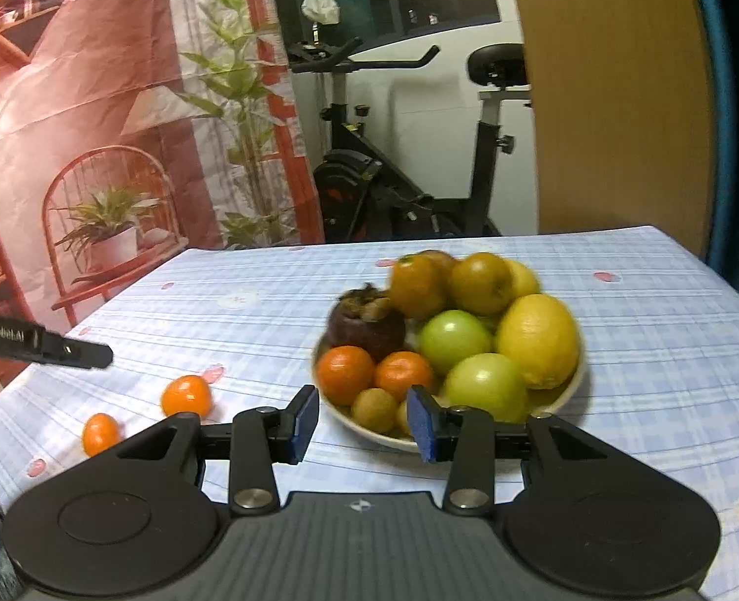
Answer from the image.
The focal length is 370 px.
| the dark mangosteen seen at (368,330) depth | 9.7 in. |
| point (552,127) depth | 19.5 in. |
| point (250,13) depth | 35.2 in. |
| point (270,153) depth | 44.1 in. |
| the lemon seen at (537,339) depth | 7.9 in. |
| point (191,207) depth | 38.7 in. |
